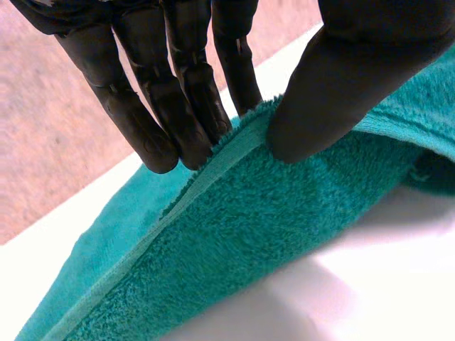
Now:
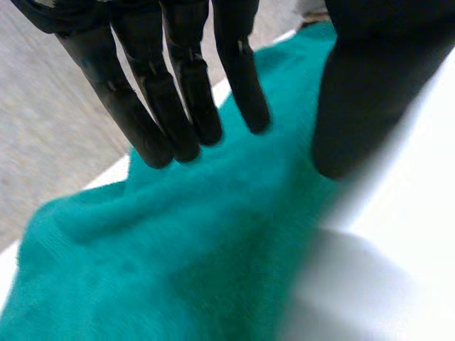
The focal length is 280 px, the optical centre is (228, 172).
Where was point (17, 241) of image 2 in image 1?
[67, 201]
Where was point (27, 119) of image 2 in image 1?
[82, 77]
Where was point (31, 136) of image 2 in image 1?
[85, 95]
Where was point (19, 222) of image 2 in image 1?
[69, 182]
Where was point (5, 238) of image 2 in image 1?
[56, 197]
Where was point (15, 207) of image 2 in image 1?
[67, 167]
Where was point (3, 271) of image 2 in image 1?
[58, 231]
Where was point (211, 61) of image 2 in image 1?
[269, 28]
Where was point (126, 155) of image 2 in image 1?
hidden
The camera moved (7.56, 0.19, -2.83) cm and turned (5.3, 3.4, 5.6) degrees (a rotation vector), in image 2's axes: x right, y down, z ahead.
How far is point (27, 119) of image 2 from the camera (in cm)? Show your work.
Match in image 1: (82, 77)
Lens distortion: small
Without the rotation = (82, 77) rotated by (-5.3, -3.4, -5.6) degrees = (57, 118)
Disparity in x = 57 - 27 = 30 px
Pixels from centre = 57 - 228 = -171 px
Depth = (focal length × move right - pixels from centre × move ahead) / disparity = (280 × 7.56 - (-171) × (-2.83)) / 30 = (2116.8 - 483.93) / 30 = 1632.87 / 30 = 54.4 cm
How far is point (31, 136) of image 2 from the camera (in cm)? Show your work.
Match in image 1: (85, 95)
Lens distortion: small
Without the rotation = (85, 95) rotated by (-5.3, -3.4, -5.6) degrees = (61, 135)
Disparity in x = 61 - 31 = 30 px
Pixels from centre = 61 - 228 = -167 px
Depth = (focal length × move right - pixels from centre × move ahead) / disparity = (280 × 7.56 - (-167) × (-2.83)) / 30 = (2116.8 - 472.61) / 30 = 1644.19 / 30 = 54.8 cm
